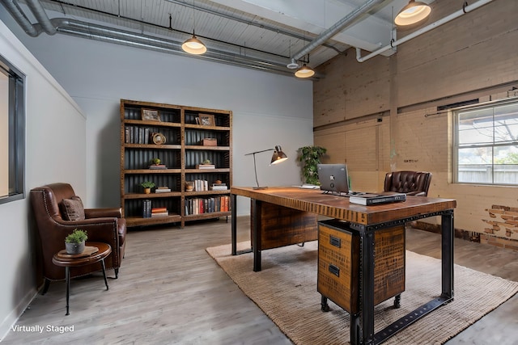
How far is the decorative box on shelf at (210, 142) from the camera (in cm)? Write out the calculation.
Opposite edges: (201, 141), (217, 142)
Actual size ~ 32.9 cm
Apparent size = sqrt((217 - 201)**2 + (142 - 141)**2) = 16 px
Focal length ~ 250 px
Distance from the camera = focal length * actual size / apparent size = 250 * 32.9 / 16 = 514.1 cm
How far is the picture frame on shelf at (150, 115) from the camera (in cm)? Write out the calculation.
Opposite edges: (141, 114), (159, 115)
Actual size ~ 33.7 cm
Apparent size = sqrt((159 - 141)**2 + (115 - 114)**2) = 18 px
Distance from the camera = focal length * actual size / apparent size = 250 * 33.7 / 18 = 468.1 cm
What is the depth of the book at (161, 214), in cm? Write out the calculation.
Opposite edges: (151, 215), (168, 213)
Actual size ~ 31.4 cm
Apparent size = sqrt((168 - 151)**2 + (215 - 213)**2) = 17 px
Distance from the camera = focal length * actual size / apparent size = 250 * 31.4 / 17 = 461.8 cm
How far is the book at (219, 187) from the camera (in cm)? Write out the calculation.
Opposite edges: (211, 187), (227, 188)
Actual size ~ 33.7 cm
Apparent size = sqrt((227 - 211)**2 + (188 - 187)**2) = 16 px
Distance from the camera = focal length * actual size / apparent size = 250 * 33.7 / 16 = 526.6 cm
